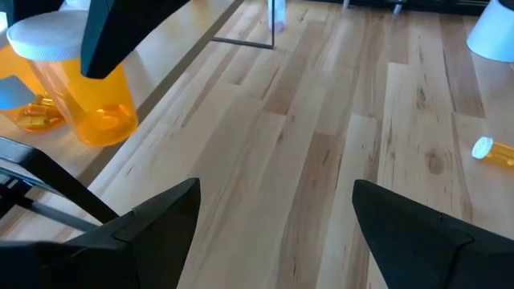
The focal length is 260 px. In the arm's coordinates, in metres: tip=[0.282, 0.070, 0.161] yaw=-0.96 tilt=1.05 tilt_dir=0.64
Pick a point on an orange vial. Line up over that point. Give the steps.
Orange vial: pixel (493, 152)
Where the gripper would land: (281, 287)
Gap right in the image: about 0.262 m
Gap up in the image: about 0.137 m
Image right, in the arm's axes = (cos(yaw), sin(yaw)) = (cos(-0.96), sin(-0.96)) = (0.574, -0.819)
Image up, in the arm's axes = (-sin(yaw), cos(yaw)) = (0.819, 0.574)
Move = gap right * image right + gap up * image up = 0.262 * (0.574, -0.819) + 0.137 * (0.819, 0.574) = (0.263, -0.136) m
Goal = tip + move = (0.282, 0.070) + (0.263, -0.136) = (0.545, -0.066) m
Length of the move = sqrt(0.263^2 + (-0.136)^2) = 0.296 m
Lined up before the move (within 0.02 m)? 0.296 >= 0.02, so no
